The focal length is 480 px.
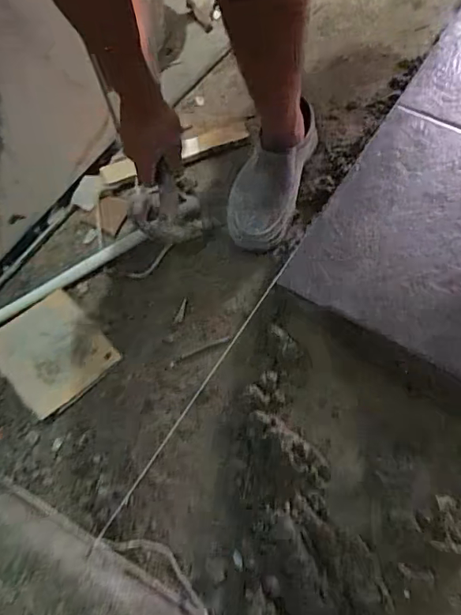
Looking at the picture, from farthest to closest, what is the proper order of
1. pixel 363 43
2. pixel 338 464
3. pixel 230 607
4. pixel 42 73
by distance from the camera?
pixel 363 43
pixel 42 73
pixel 338 464
pixel 230 607

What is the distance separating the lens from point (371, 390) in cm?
61.1

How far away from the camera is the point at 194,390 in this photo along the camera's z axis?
65.1 centimetres

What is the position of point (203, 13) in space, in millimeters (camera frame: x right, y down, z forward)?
(-53, -607, 983)

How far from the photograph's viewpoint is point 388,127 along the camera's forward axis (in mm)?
761

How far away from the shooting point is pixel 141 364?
2.220 ft

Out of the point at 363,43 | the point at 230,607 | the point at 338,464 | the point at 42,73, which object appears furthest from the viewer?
the point at 363,43

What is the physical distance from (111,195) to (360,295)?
0.427 meters

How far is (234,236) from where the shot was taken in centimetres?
71.5

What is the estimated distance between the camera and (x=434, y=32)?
2.988 feet

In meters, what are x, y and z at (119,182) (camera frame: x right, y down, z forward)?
(-0.176, -0.202, 0.787)

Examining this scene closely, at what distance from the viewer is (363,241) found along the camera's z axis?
2.207ft

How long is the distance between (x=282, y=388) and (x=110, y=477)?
0.242 metres

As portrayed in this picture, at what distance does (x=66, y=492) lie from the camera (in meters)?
0.605

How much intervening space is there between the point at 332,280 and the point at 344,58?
55.9cm

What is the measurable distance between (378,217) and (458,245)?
0.121m

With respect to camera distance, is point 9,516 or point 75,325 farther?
point 75,325

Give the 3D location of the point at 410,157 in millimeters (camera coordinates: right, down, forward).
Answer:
(289, -240, 734)

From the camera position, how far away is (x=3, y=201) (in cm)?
70.9

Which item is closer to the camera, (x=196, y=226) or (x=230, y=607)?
(x=230, y=607)

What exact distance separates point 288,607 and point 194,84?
854 millimetres

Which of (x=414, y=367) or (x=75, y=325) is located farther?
(x=75, y=325)

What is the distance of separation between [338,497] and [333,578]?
85 mm
